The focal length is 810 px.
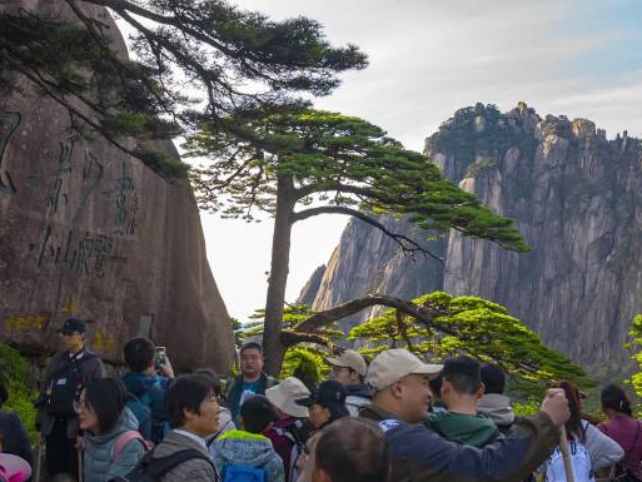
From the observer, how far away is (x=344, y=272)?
78841 millimetres

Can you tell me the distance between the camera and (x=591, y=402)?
41.2 m

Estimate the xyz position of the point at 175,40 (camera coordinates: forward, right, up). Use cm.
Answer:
(635, -113, 156)

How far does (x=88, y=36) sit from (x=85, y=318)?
5200 mm

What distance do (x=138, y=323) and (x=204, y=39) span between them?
5879mm

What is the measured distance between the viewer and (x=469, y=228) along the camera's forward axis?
1354 cm

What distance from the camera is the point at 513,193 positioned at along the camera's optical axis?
7688 cm

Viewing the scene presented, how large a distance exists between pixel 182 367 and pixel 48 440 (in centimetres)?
666

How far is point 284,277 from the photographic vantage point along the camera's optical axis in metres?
14.7

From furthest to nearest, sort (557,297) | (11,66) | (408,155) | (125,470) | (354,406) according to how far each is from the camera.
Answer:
(557,297), (408,155), (11,66), (354,406), (125,470)

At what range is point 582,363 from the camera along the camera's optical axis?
65909 millimetres

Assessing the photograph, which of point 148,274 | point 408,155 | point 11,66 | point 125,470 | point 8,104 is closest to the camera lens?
point 125,470

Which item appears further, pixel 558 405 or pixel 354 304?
pixel 354 304

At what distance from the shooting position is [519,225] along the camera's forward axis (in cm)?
7556

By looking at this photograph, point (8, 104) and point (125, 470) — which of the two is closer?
point (125, 470)

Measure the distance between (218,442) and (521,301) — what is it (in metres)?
72.2

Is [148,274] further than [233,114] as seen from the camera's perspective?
Yes

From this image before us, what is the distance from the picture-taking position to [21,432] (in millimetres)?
3827

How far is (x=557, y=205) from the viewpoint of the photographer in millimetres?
74711

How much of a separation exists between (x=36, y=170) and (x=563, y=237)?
68897 mm

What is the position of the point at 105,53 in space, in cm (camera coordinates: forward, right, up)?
(608, -160, 140)

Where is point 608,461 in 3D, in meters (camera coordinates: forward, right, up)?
(4.14, 1.49, -1.14)

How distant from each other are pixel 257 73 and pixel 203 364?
6.80 metres
